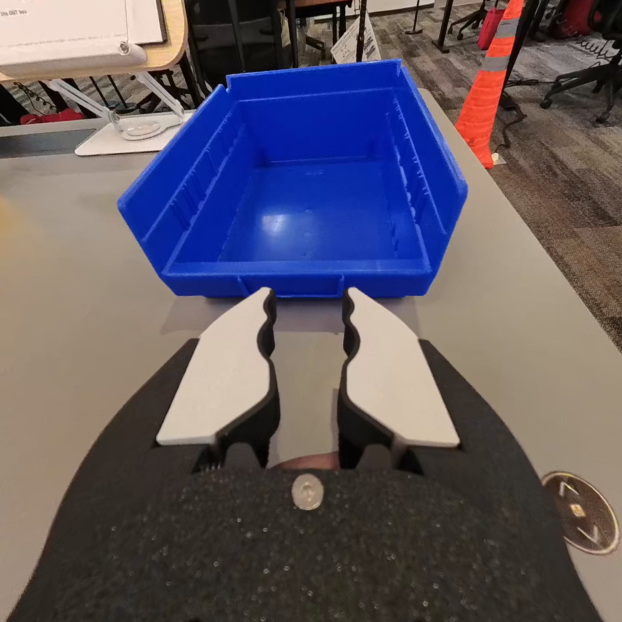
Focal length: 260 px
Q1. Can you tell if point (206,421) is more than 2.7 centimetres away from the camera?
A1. Yes.

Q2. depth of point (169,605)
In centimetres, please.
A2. 3.7 centimetres.

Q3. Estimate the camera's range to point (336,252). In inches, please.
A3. 10.6 inches.

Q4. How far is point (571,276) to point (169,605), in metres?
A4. 1.493 metres.

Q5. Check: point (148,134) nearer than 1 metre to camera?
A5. Yes.

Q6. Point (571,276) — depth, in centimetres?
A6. 105.6 centimetres.

